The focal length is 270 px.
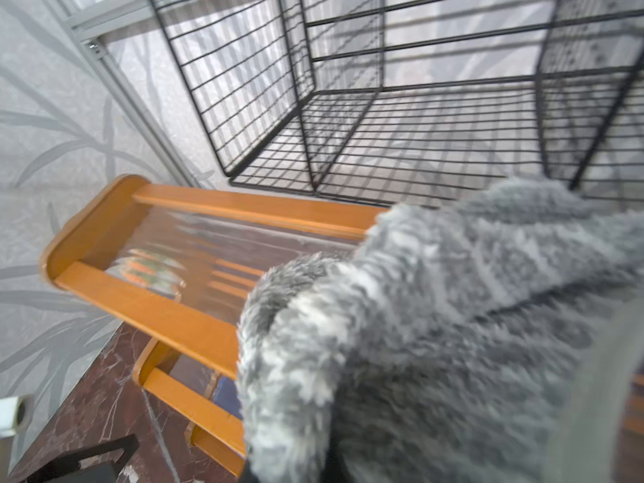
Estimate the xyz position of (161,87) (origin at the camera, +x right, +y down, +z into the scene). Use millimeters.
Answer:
(-299, -266, 473)

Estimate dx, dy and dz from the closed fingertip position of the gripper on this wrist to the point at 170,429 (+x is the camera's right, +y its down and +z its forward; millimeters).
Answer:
(-224, 218, 297)

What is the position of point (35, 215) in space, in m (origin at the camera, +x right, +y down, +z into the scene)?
(-0.506, -0.044, 0.425)

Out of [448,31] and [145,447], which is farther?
[145,447]

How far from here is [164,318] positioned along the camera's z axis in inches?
5.79

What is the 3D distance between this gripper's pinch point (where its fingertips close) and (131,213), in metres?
0.221

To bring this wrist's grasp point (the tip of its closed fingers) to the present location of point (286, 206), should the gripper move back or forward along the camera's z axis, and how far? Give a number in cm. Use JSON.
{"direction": "forward", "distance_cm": 8.4}

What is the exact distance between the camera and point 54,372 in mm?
487

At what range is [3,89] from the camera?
0.368 metres

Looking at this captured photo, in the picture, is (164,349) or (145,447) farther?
(145,447)

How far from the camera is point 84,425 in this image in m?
0.420

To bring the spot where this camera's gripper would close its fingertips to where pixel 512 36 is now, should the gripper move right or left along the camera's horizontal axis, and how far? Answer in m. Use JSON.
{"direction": "right", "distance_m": 0.189}

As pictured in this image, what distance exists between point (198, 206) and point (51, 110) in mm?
470

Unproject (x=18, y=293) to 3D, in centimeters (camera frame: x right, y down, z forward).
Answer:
(-53.5, 8.6, 42.1)

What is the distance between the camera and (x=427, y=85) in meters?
0.329

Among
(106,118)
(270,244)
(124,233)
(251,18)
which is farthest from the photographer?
(106,118)

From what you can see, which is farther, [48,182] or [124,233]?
[48,182]

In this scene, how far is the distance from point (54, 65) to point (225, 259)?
54.2 centimetres

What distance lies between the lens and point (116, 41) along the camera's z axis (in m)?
0.429

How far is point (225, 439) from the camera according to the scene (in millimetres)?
228

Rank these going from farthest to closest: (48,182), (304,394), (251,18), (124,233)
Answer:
1. (48,182)
2. (251,18)
3. (124,233)
4. (304,394)

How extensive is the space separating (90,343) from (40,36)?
0.542 metres

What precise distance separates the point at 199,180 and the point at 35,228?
32.9 centimetres

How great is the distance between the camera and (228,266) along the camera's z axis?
0.171 meters

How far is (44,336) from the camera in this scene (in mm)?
463

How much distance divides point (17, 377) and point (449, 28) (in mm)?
814

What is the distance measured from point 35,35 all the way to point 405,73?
22.57 inches
